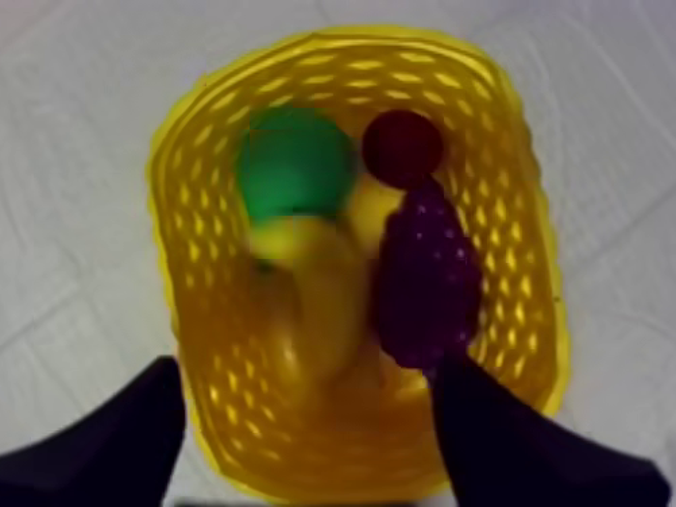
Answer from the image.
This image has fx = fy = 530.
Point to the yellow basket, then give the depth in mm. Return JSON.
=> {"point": [182, 243], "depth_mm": 239}
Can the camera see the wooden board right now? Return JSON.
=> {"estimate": false}
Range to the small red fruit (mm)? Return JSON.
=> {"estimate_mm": 298}
